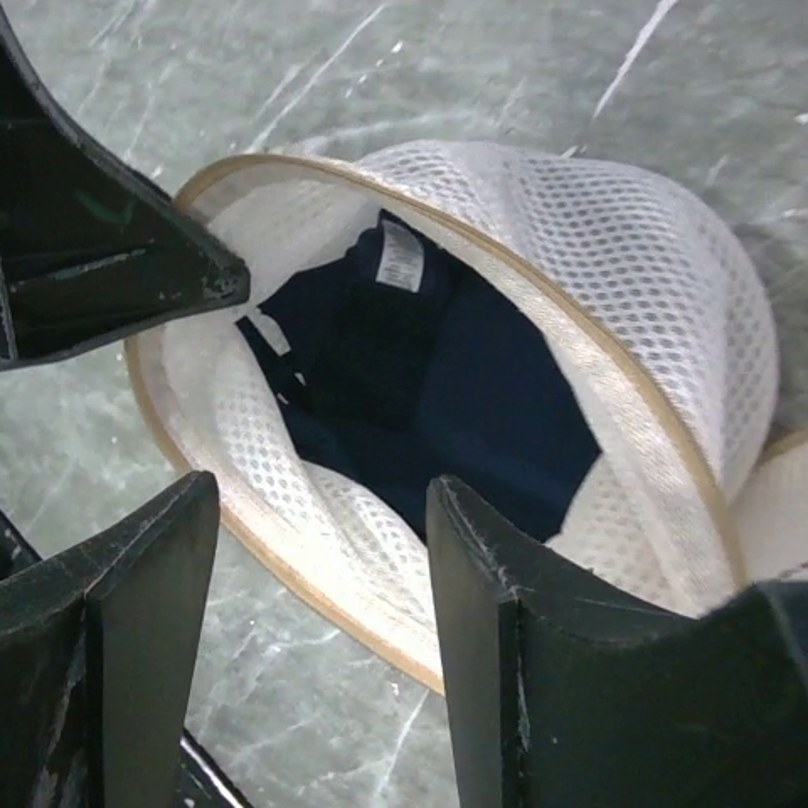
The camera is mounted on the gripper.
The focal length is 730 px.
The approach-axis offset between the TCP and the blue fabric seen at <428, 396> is 9.3 centimeters.
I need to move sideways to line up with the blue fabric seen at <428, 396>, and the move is 3.4 centimeters to the right.
